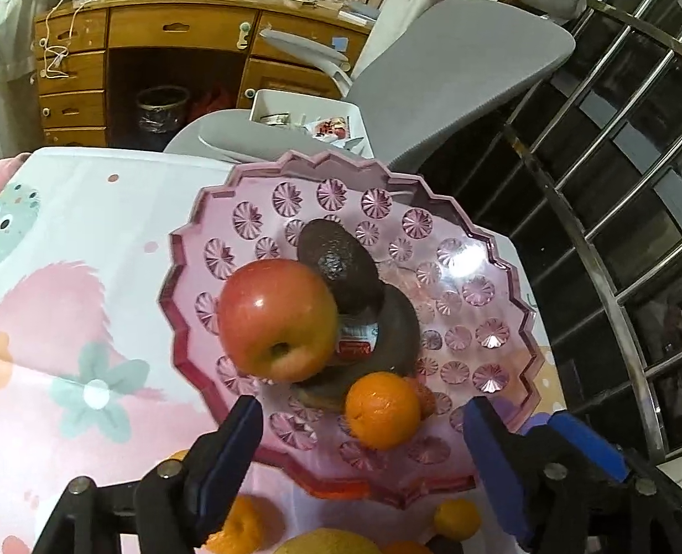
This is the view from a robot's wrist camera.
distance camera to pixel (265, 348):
6 in.
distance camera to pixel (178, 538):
2 in.
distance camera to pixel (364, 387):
7 in.
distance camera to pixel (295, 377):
7 in.
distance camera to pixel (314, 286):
7 in.
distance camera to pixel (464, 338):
11 in.
